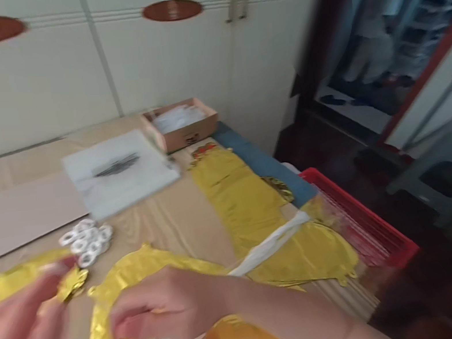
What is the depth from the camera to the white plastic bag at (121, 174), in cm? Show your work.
Opposite edges: (88, 211), (176, 163)
Actual size across the line of sight: about 24.7 cm
Size in pixels = sqrt((176 - 88)^2 + (211 - 163)^2) = 100 px
Focal length: about 220 px
Depth = focal length * actual size / size in pixels = 220 * 24.7 / 100 = 54.3 cm
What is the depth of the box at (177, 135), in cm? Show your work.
Opposite edges: (149, 135), (217, 113)
Actual size across the line of sight: about 20.9 cm
Size in pixels = sqrt((217 - 149)^2 + (135 - 113)^2) = 71 px
Depth = focal length * actual size / size in pixels = 220 * 20.9 / 71 = 64.8 cm
